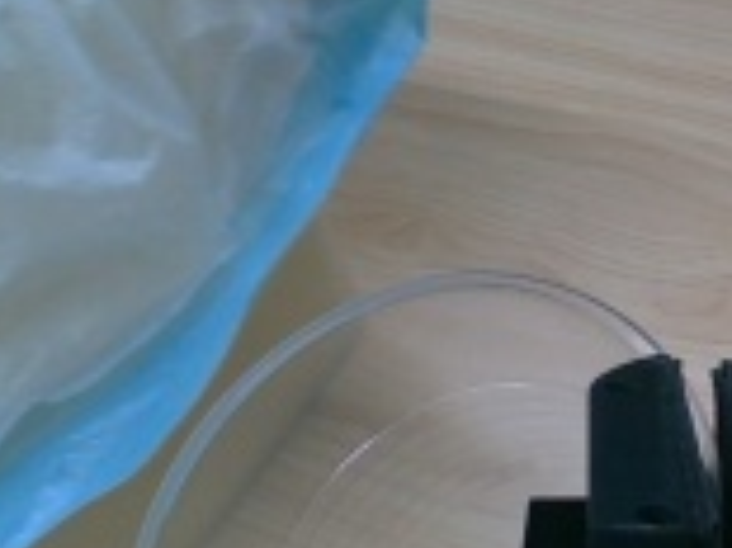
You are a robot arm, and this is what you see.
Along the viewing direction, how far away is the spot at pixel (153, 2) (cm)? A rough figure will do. 21
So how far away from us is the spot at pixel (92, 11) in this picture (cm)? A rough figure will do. 20
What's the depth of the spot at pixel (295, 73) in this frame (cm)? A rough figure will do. 23
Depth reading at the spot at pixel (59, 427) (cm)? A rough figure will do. 21
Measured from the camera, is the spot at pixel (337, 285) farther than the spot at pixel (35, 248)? yes
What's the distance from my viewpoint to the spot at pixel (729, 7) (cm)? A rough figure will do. 37
